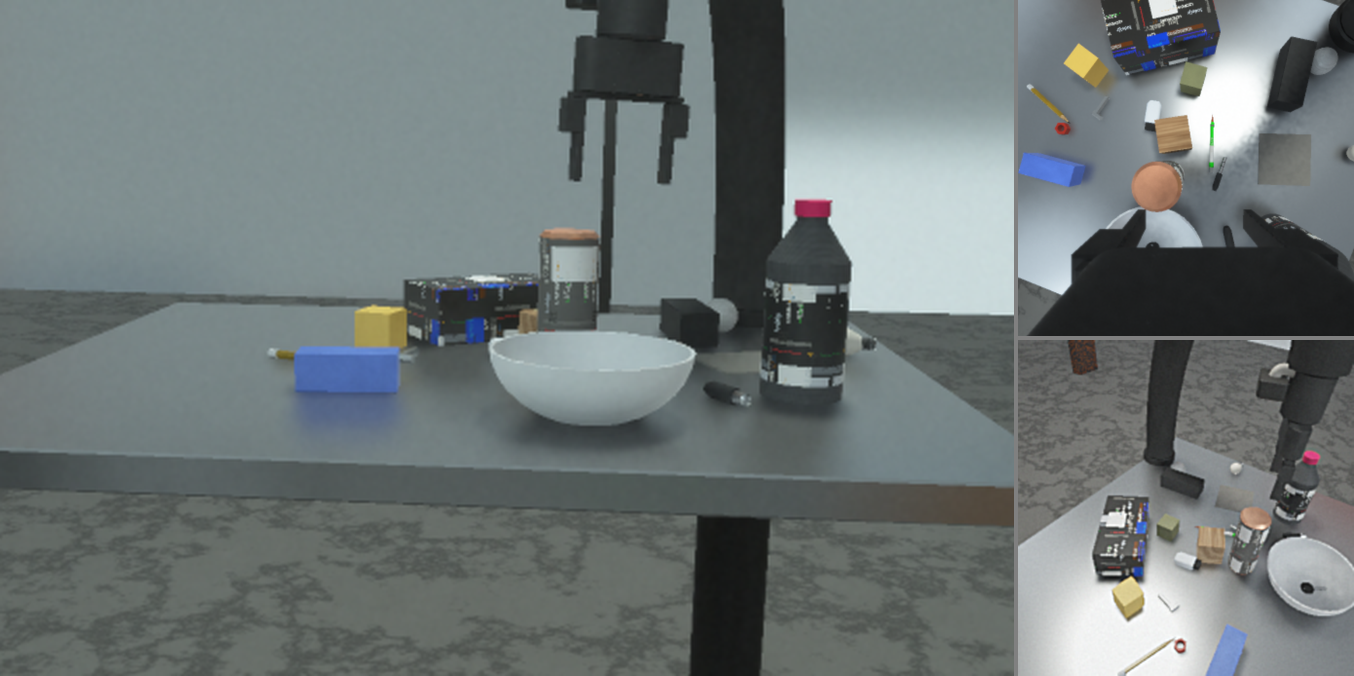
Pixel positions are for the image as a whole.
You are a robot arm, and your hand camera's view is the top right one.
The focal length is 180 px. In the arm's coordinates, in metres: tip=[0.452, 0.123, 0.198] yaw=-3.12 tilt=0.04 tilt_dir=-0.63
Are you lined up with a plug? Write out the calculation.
Plug: pixel (1219, 175)
Spot straight below the gripper: (1191, 186)
Gap right in the image ~ 0.046 m
Gap up in the image ~ 0.019 m
Image right, in the arm's axes = (cos(yaw), sin(yaw)) = (cos(-3.12), sin(-3.12)) = (-1.000, -0.022)
Image up, in the arm's axes = (-sin(yaw), cos(yaw)) = (0.022, -1.000)
Move = gap right * image right + gap up * image up = 0.046 * (-1.000, -0.022) + 0.019 * (0.022, -1.000) = (-0.046, -0.020) m
New position = tip + move = (0.452, 0.123) + (-0.046, -0.020) = (0.406, 0.103) m
Distance to move = sqrt((-0.046)**2 + (-0.020)**2) = 0.050 m
Lined up (within 0.02 m)? 0.050 >= 0.02, so no
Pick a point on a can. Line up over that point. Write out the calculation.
Can: pixel (1158, 185)
Spot straight below the gripper: (1191, 186)
Gap right in the image ~ -0.036 m
Gap up in the image ~ 0.020 m
Image right, in the arm's axes = (cos(yaw), sin(yaw)) = (cos(-3.12), sin(-3.12)) = (-1.000, -0.022)
Image up, in the arm's axes = (-sin(yaw), cos(yaw)) = (0.022, -1.000)
Move = gap right * image right + gap up * image up = -0.036 * (-1.000, -0.022) + 0.020 * (0.022, -1.000) = (0.036, -0.019) m
New position = tip + move = (0.452, 0.123) + (0.036, -0.019) = (0.488, 0.104) m
Distance to move = sqrt(0.036**2 + (-0.019)**2) = 0.041 m
Lined up before the move (within 0.02 m)? 0.041 >= 0.02, so no
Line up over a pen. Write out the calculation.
Pen: pixel (1212, 145)
Spot straight below the gripper: (1191, 186)
Gap right in the image ~ 0.036 m
Gap up in the image ~ 0.070 m
Image right, in the arm's axes = (cos(yaw), sin(yaw)) = (cos(-3.12), sin(-3.12)) = (-1.000, -0.022)
Image up, in the arm's axes = (-sin(yaw), cos(yaw)) = (0.022, -1.000)
Move = gap right * image right + gap up * image up = 0.036 * (-1.000, -0.022) + 0.070 * (0.022, -1.000) = (-0.034, -0.071) m
New position = tip + move = (0.452, 0.123) + (-0.034, -0.071) = (0.418, 0.052) m
Distance to move = sqrt((-0.034)**2 + (-0.071)**2) = 0.079 m
Lined up before the move (within 0.02 m)? 0.079 >= 0.02, so no
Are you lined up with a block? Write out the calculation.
Block: pixel (1173, 134)
Spot straight below the gripper: (1191, 186)
Gap right in the image ~ -0.027 m
Gap up in the image ~ 0.083 m
Image right, in the arm's axes = (cos(yaw), sin(yaw)) = (cos(-3.12), sin(-3.12)) = (-1.000, -0.022)
Image up, in the arm's axes = (-sin(yaw), cos(yaw)) = (0.022, -1.000)
Move = gap right * image right + gap up * image up = -0.027 * (-1.000, -0.022) + 0.083 * (0.022, -1.000) = (0.029, -0.082) m
New position = tip + move = (0.452, 0.123) + (0.029, -0.082) = (0.481, 0.041) m
Distance to move = sqrt(0.029**2 + (-0.082)**2) = 0.087 m
Lined up (within 0.02 m)? 0.087 >= 0.02, so no
